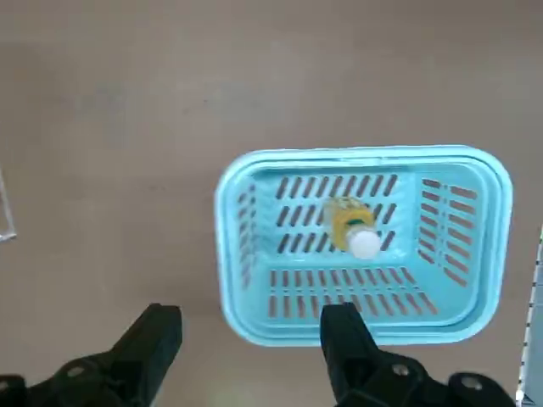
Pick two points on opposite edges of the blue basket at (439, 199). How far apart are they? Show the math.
Actual size ≈ 32.3 cm
Opposite edges: (218, 248), (506, 243)
Size in pixels = √((506 - 218)² + (248 - 243)²) = 288 px
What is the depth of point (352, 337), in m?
0.109
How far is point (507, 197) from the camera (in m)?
0.354
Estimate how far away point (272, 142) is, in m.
0.521
